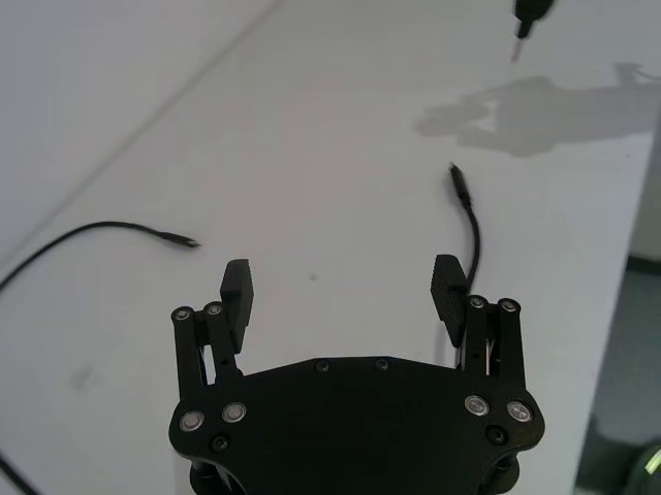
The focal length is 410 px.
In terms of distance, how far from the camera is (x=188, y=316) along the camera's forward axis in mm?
152

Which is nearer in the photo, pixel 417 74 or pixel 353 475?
pixel 353 475

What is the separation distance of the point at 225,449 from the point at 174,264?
0.280 meters

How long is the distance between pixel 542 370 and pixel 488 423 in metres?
0.128

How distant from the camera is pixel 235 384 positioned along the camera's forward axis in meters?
0.116

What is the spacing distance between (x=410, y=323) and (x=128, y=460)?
0.649 ft

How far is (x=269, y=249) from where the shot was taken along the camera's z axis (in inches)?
13.06

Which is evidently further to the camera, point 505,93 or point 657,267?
point 657,267

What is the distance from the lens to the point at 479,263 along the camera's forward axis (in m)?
0.260

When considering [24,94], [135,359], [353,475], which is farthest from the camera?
[24,94]

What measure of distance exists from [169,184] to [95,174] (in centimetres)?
11.7

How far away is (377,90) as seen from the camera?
43.9 cm

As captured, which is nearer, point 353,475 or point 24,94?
point 353,475

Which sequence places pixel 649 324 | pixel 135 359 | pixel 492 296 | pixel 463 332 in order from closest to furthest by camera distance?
pixel 463 332 < pixel 492 296 < pixel 135 359 < pixel 649 324

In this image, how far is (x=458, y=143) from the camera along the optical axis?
0.336 metres

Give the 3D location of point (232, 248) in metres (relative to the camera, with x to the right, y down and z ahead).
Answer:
(-0.082, -0.001, 0.345)

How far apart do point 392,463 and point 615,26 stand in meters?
0.460

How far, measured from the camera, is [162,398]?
0.278 metres

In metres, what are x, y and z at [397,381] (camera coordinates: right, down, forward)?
(0.019, 0.037, 0.115)

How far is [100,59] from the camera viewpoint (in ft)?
1.535

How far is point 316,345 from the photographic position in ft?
0.861

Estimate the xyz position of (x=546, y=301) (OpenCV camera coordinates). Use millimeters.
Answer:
(124, 30, 230)

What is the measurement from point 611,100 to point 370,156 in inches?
7.67
